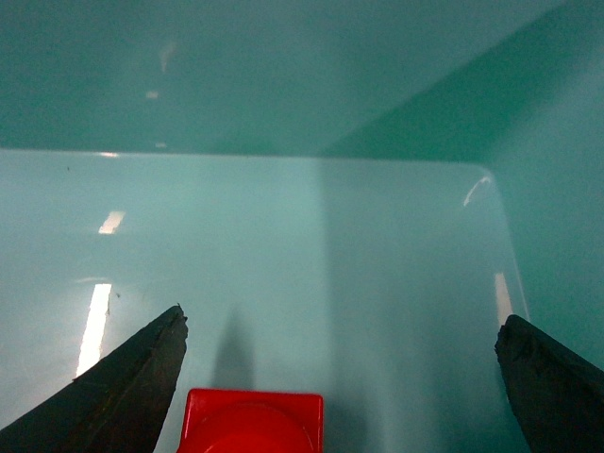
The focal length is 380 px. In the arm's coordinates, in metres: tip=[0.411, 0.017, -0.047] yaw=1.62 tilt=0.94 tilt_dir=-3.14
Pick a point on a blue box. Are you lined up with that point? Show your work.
Blue box: pixel (284, 237)
Going straight down, the gripper lands at: (329, 336)
Offset right in the image ≈ -0.016 m
Offset up in the image ≈ 0.035 m
Image right, in the arm's axes = (cos(yaw), sin(yaw)) = (cos(1.62), sin(1.62)) = (-0.049, 0.999)
Image up, in the arm's axes = (-sin(yaw), cos(yaw)) = (-0.999, -0.049)
Move = offset right * image right + offset up * image up = -0.016 * (-0.049, 0.999) + 0.035 * (-0.999, -0.049) = (-0.034, -0.018) m
New position = tip + move = (0.411, 0.017) + (-0.034, -0.018) = (0.377, -0.001) m
Distance to move = sqrt((-0.034)^2 + (-0.018)^2) = 0.038 m
Lined up (within 0.02 m)? 0.038 >= 0.02, so no
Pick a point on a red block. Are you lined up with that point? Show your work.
Red block: pixel (253, 421)
Going straight down, the gripper lands at: (329, 336)
Offset right in the image ≈ -0.021 m
Offset up in the image ≈ -0.024 m
Image right, in the arm's axes = (cos(yaw), sin(yaw)) = (cos(1.62), sin(1.62)) = (-0.049, 0.999)
Image up, in the arm's axes = (-sin(yaw), cos(yaw)) = (-0.999, -0.049)
Move = offset right * image right + offset up * image up = -0.021 * (-0.049, 0.999) + (-0.024) * (-0.999, -0.049) = (0.025, -0.020) m
New position = tip + move = (0.411, 0.017) + (0.025, -0.020) = (0.436, -0.003) m
Distance to move = sqrt(0.025^2 + (-0.020)^2) = 0.032 m
Lined up (within 0.02 m)? 0.032 >= 0.02, so no
